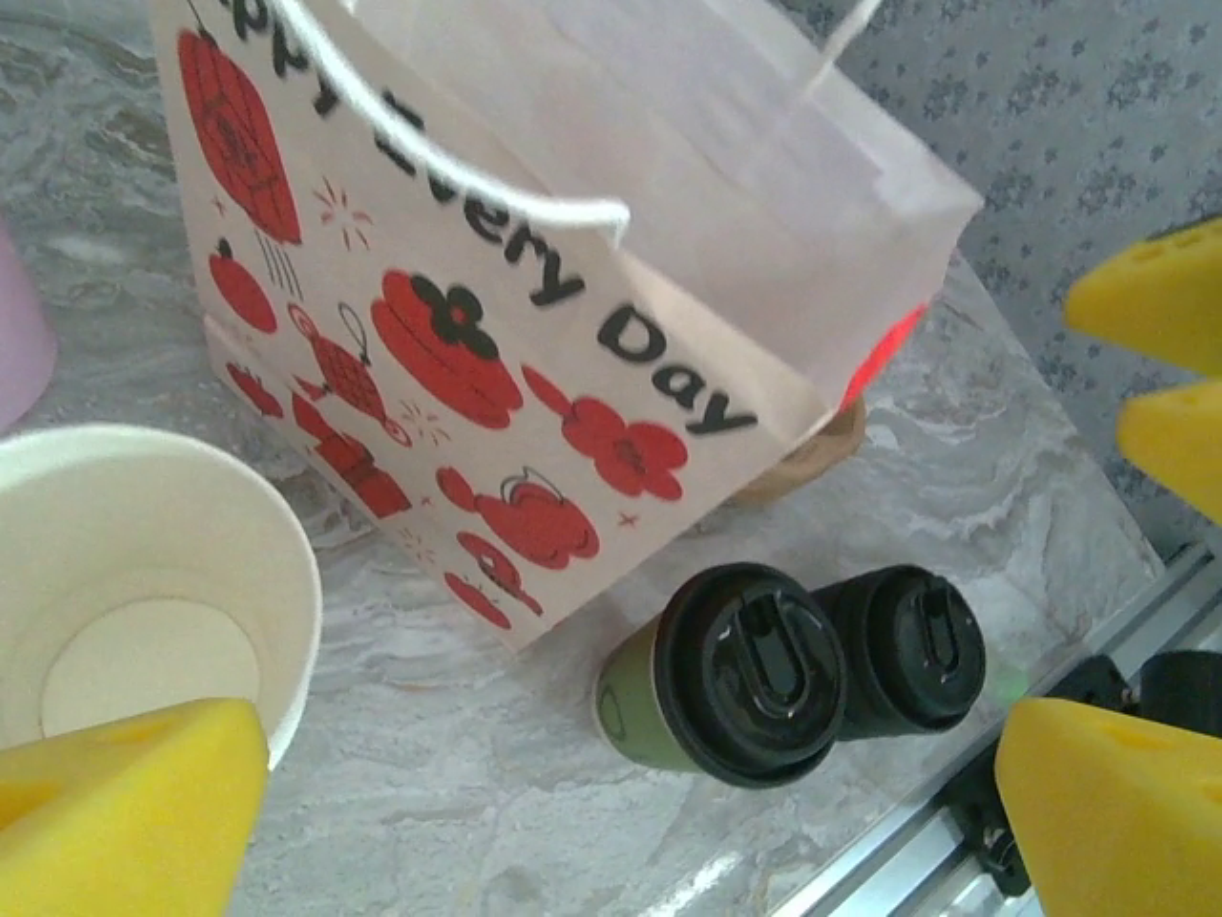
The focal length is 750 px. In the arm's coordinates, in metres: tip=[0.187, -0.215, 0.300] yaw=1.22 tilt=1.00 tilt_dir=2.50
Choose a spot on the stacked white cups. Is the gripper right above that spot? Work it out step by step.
Stacked white cups: at (136, 614)
Spot straight below the gripper: (366, 822)
Error right in the image ≈ -0.092 m
Error up in the image ≈ 0.056 m
Image right, in the arm's axes = (cos(yaw), sin(yaw)) = (cos(1.22), sin(1.22)) = (0.344, 0.939)
Image up, in the arm's axes = (-sin(yaw), cos(yaw)) = (-0.939, 0.344)
Move = error right · image right + error up · image up = -0.092 · (0.344, 0.939) + 0.056 · (-0.939, 0.344) = (-0.084, -0.067) m
Target = tip + move = (0.187, -0.215) + (-0.084, -0.067) = (0.103, -0.282) m
Length of the move = √((-0.084)² + (-0.067)²) = 0.107 m
Lined up (within 0.02 m)? 0.107 ≥ 0.02, so no
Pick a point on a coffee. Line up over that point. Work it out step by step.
Coffee: at (736, 679)
Spot straight below the gripper: (366, 822)
Error right in the image ≈ 0.116 m
Error up in the image ≈ 0.048 m
Image right, in the arm's axes = (cos(yaw), sin(yaw)) = (cos(1.22), sin(1.22)) = (0.344, 0.939)
Image up, in the arm's axes = (-sin(yaw), cos(yaw)) = (-0.939, 0.344)
Move = error right · image right + error up · image up = 0.116 · (0.344, 0.939) + 0.048 · (-0.939, 0.344) = (-0.005, 0.125) m
Target = tip + move = (0.187, -0.215) + (-0.005, 0.125) = (0.182, -0.090) m
Length of the move = √((-0.005)² + 0.125²) = 0.125 m
Lined up before the move (within 0.02 m)? 0.125 ≥ 0.02, so no
